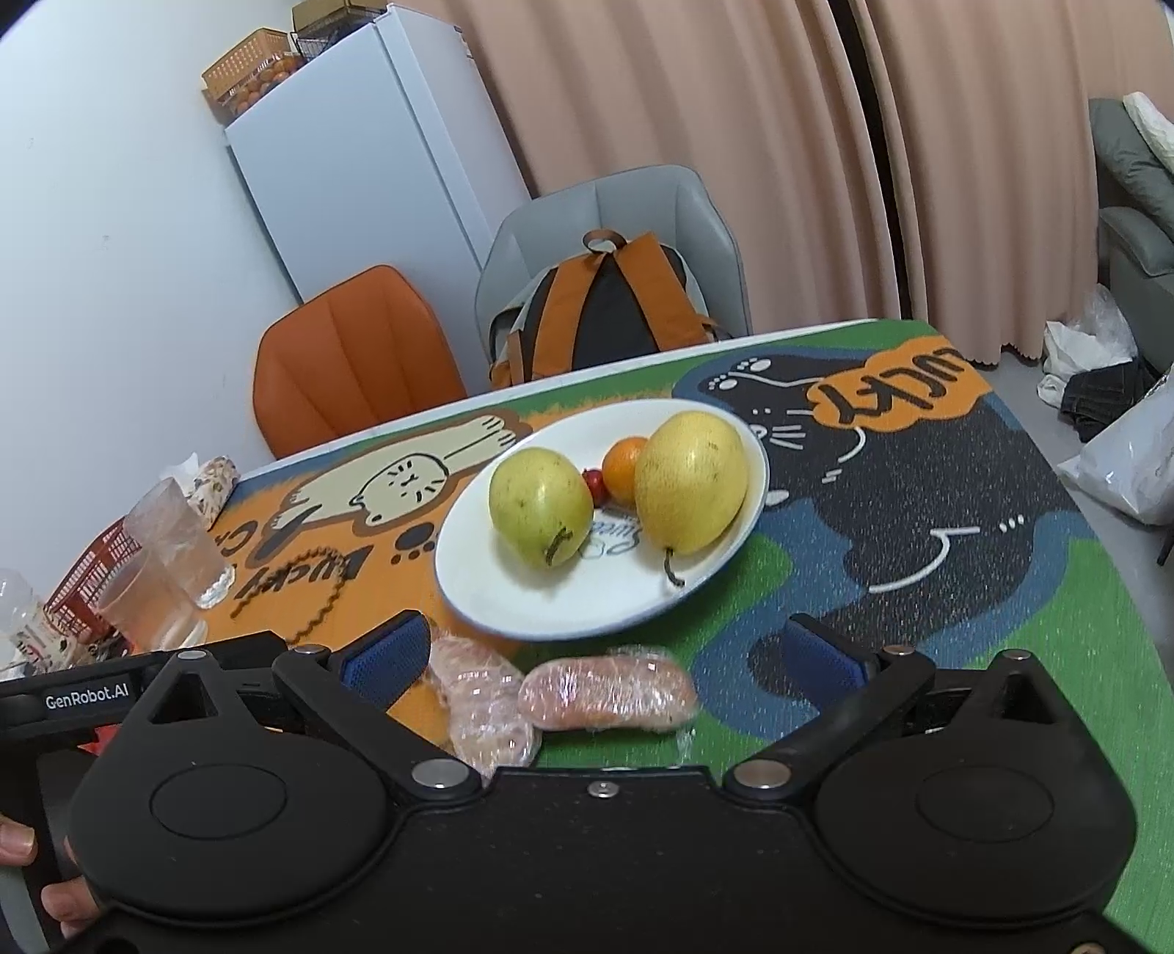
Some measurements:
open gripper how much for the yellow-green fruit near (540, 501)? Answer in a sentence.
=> My estimate is 7.0 centimetres.
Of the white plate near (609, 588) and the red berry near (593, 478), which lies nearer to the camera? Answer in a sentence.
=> The white plate is closer.
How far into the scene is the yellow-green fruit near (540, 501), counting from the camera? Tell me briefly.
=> Depth: 30.6 centimetres.
